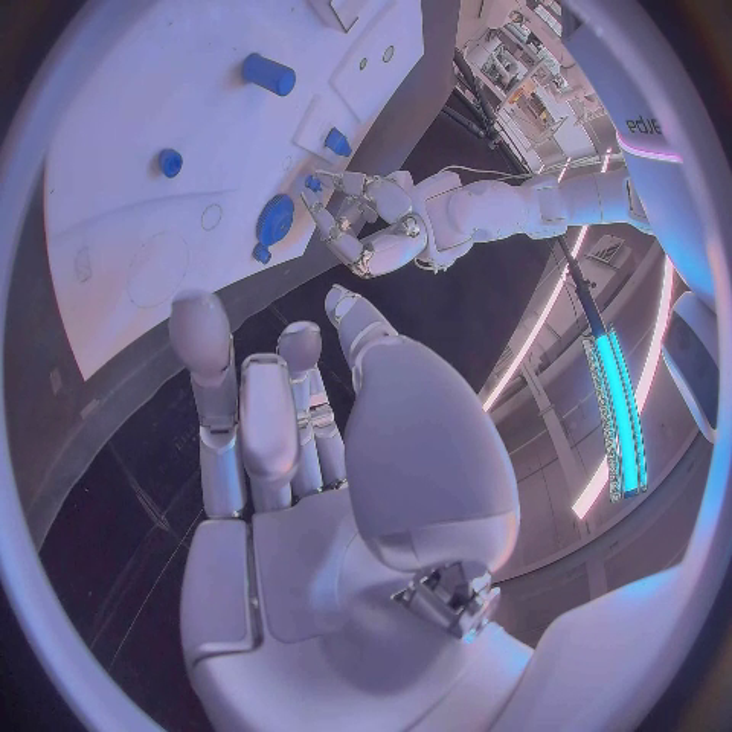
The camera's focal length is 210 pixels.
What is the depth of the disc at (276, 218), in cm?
23.7
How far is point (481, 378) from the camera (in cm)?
103.1
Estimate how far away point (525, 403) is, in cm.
216.9
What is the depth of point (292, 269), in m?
0.43
